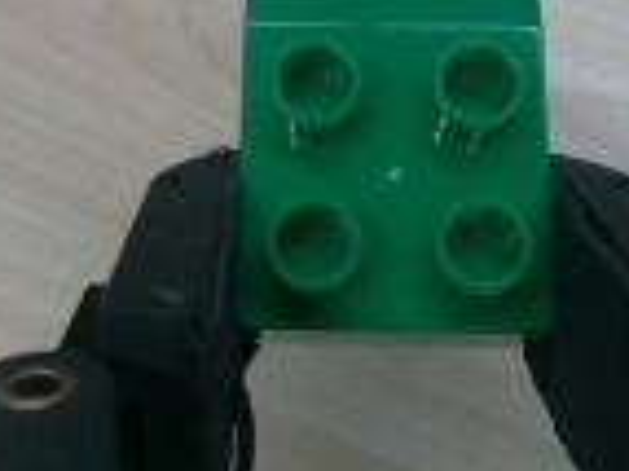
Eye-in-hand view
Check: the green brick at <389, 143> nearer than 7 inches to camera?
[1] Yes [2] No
1
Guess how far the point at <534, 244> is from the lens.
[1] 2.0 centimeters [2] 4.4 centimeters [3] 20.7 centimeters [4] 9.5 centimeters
4
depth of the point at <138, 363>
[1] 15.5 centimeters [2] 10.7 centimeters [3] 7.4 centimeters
3
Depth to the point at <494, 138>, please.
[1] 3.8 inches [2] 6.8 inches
1
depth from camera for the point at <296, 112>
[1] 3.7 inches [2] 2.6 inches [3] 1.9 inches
1
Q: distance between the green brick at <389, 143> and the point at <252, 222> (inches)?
0.6 inches.
